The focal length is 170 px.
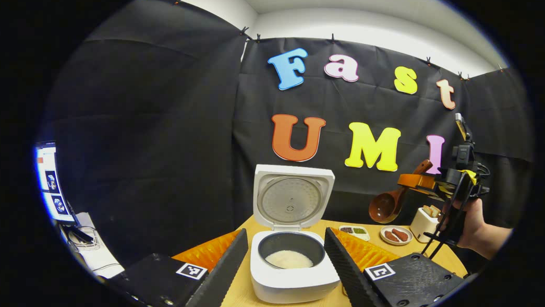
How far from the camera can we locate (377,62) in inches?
29.33

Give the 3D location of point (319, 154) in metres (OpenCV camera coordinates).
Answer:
(0.260, 0.007, 0.888)

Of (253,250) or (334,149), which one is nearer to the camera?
(253,250)

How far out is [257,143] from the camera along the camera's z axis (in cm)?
96.4

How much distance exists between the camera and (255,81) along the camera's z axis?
955 mm

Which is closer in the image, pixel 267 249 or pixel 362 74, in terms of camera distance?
pixel 267 249

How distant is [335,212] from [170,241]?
95.8cm

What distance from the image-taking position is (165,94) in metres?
0.601

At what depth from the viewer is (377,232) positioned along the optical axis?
0.609 metres

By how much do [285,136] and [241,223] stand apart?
70.5cm

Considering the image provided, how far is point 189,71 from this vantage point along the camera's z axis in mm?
667

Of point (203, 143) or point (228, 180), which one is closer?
point (203, 143)

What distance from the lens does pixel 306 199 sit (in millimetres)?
463

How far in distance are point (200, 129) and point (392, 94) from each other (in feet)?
3.614

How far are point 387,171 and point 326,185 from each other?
60.2 cm

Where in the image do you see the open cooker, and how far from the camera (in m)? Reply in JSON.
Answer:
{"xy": [293, 276], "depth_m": 0.249}

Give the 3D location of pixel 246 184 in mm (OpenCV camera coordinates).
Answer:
(-159, 210, 995)

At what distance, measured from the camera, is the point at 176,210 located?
69.7 cm
